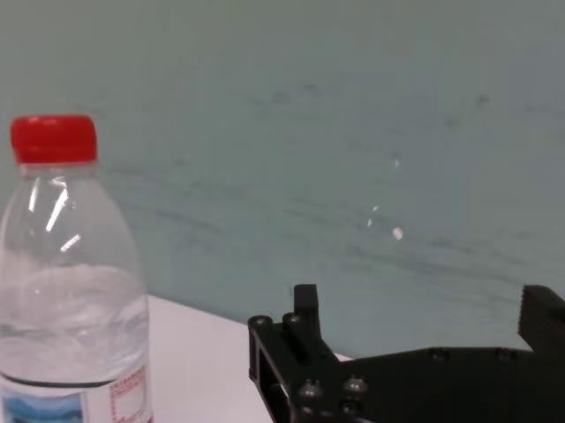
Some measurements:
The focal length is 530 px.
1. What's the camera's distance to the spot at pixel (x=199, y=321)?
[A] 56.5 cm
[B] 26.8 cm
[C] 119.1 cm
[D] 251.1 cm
A
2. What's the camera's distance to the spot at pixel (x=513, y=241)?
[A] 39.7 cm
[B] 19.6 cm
A
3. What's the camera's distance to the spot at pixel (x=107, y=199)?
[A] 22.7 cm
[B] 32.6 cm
A
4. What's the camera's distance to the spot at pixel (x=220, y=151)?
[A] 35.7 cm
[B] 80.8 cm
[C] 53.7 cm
C
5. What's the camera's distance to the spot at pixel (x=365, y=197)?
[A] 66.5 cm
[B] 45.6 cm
B
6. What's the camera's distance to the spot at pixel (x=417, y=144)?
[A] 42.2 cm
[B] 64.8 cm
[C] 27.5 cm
A
